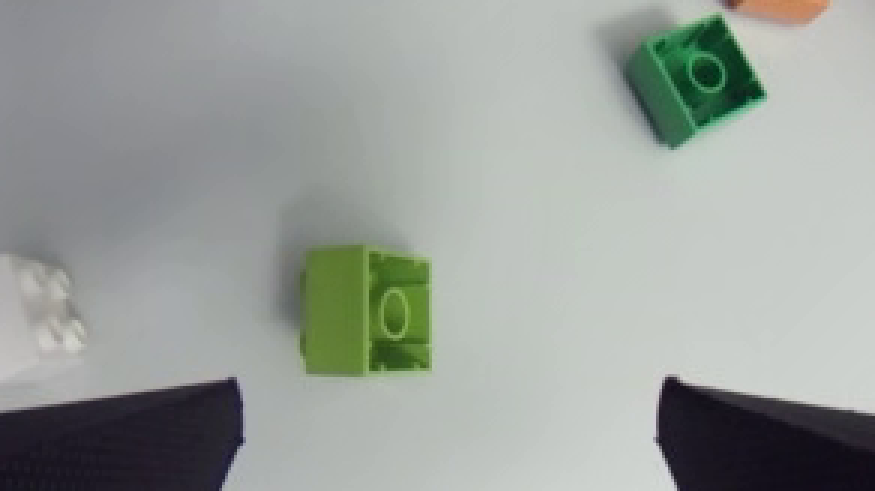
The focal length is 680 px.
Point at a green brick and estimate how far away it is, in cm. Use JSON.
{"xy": [388, 300], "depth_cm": 17.6}
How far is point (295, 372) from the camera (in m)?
0.187
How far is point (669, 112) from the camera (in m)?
0.199
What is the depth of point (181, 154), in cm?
19.5
